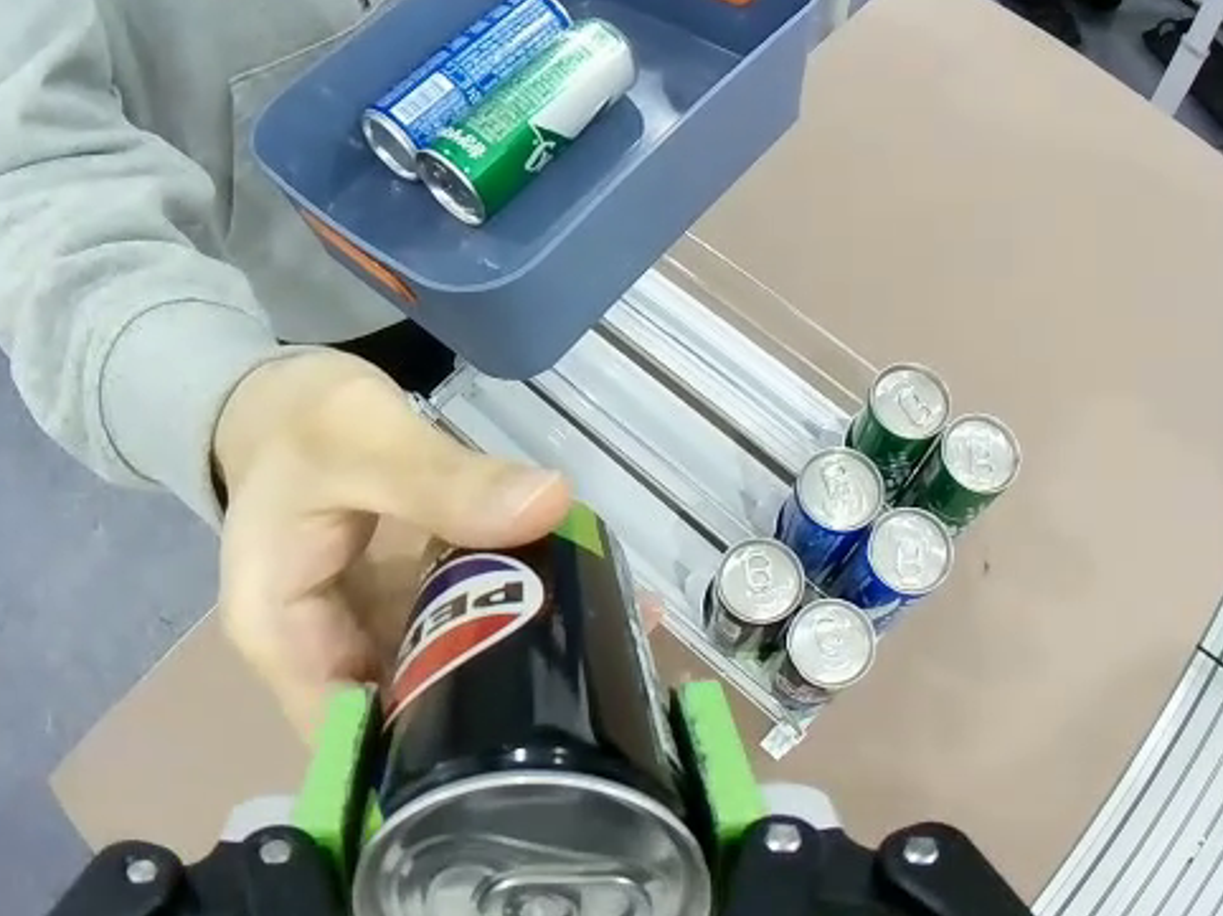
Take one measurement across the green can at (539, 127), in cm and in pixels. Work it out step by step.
True size: about 4.8 cm
Edge pixels: (502, 86), (560, 151)
Apparent size = sqrt((560 - 502)^2 + (151 - 86)^2) = 87 px
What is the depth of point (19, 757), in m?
1.509
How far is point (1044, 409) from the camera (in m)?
0.657
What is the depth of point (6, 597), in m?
1.651
